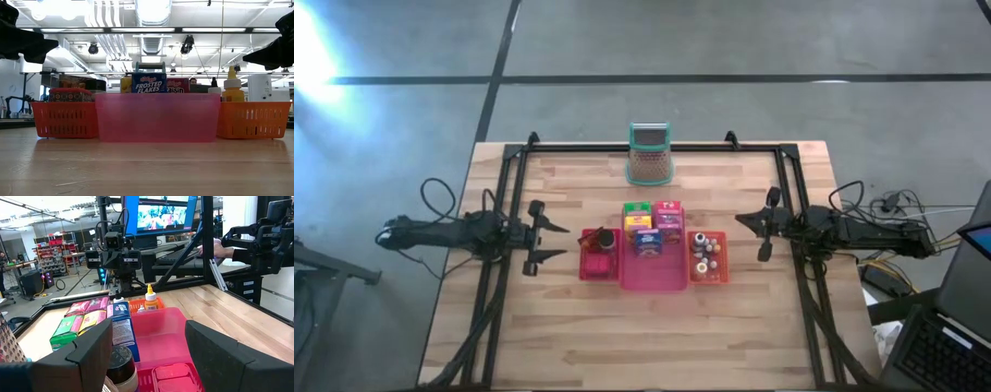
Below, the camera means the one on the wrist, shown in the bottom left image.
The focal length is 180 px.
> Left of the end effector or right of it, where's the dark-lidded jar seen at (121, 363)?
left
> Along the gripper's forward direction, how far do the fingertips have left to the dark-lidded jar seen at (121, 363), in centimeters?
4.2 centimeters
